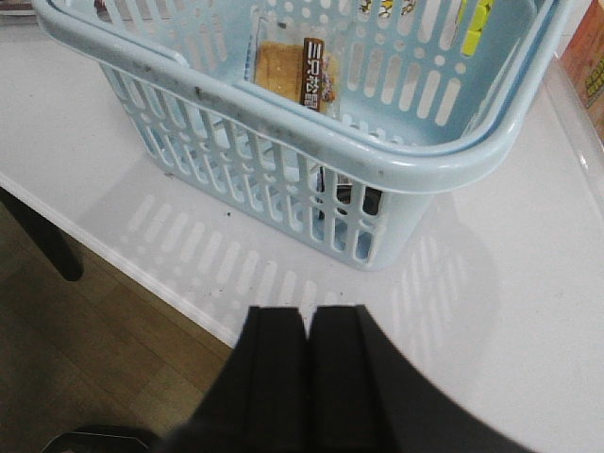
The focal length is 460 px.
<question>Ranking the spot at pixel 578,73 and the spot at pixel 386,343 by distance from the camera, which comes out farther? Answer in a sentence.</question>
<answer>From the camera's viewpoint, the farther of the spot at pixel 578,73 and the spot at pixel 386,343 is the spot at pixel 578,73.</answer>
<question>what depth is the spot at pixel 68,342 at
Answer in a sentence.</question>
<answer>The spot at pixel 68,342 has a depth from the camera of 118.2 cm.</answer>
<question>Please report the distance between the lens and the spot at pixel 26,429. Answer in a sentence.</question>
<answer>The spot at pixel 26,429 is at a depth of 106.6 cm.</answer>
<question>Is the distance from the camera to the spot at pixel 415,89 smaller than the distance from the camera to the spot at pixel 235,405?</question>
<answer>no</answer>
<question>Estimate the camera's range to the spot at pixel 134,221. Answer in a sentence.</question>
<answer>The spot at pixel 134,221 has a depth from the camera of 42.2 cm.</answer>
